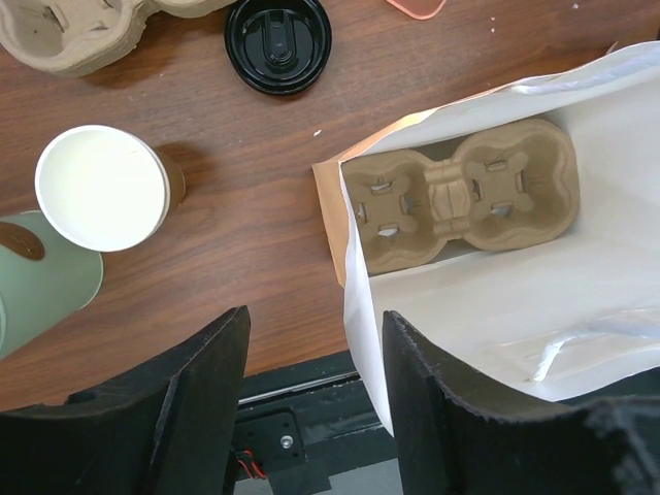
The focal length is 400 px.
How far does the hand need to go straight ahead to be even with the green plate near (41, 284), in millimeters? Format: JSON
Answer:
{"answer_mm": 105}
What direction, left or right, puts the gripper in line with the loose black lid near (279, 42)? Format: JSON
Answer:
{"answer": "left"}
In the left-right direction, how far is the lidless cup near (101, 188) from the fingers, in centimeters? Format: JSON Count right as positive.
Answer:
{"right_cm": -15.8}
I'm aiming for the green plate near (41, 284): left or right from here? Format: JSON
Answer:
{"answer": "left"}
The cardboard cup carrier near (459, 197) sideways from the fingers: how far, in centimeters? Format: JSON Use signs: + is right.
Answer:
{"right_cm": 11.7}
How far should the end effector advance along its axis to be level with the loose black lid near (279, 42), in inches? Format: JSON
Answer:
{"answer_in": 11.4}
